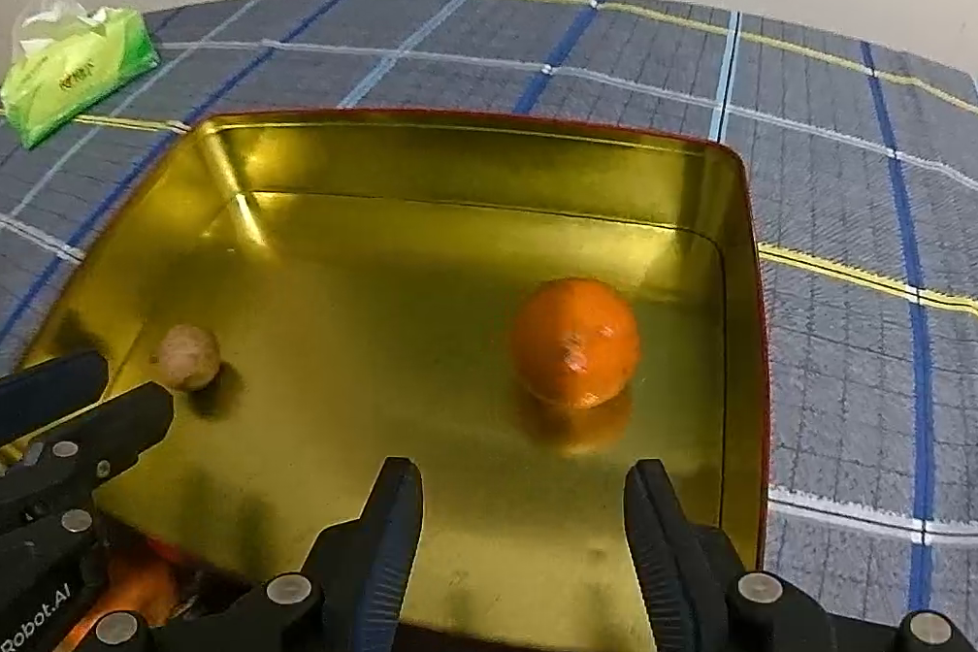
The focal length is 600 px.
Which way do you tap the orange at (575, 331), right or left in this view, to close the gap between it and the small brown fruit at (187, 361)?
left
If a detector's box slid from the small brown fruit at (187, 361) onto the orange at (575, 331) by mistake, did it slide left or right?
right
